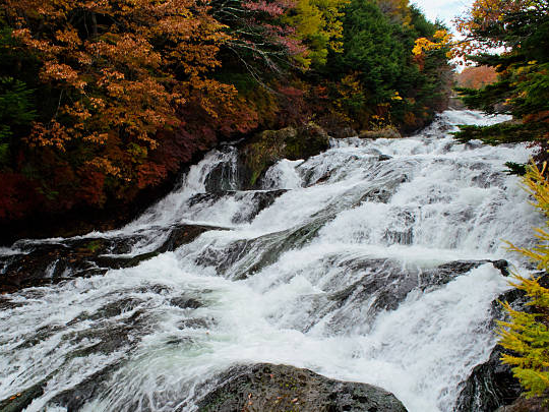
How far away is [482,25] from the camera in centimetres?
706

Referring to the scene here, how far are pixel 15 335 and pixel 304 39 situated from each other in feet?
54.3

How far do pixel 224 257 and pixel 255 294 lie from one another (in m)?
1.71

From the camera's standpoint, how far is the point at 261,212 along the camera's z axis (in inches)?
384

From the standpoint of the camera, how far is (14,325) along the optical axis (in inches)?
204

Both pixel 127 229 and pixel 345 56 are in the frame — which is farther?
pixel 345 56

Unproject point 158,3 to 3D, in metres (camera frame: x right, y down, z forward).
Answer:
(-3.25, -5.64, 9.76)

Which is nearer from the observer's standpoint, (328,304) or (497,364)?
(497,364)

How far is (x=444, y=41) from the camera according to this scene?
7.64 m

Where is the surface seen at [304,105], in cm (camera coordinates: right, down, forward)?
(155, -524, 1844)

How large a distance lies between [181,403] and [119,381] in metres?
0.85

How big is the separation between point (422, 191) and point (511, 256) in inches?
100

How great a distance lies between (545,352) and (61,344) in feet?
16.6

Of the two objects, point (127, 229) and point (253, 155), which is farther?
point (253, 155)

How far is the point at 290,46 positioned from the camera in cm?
1326

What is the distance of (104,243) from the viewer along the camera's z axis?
8969 millimetres

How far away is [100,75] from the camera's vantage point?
28.4 feet

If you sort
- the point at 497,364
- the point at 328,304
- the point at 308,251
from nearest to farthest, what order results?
the point at 497,364
the point at 328,304
the point at 308,251

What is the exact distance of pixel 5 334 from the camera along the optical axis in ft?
16.1

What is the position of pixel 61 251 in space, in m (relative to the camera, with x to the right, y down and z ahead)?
(-5.08, 1.09, 8.28)

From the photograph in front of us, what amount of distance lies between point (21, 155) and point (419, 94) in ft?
76.9

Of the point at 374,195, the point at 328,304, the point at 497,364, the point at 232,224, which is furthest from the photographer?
the point at 232,224

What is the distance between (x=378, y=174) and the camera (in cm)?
985
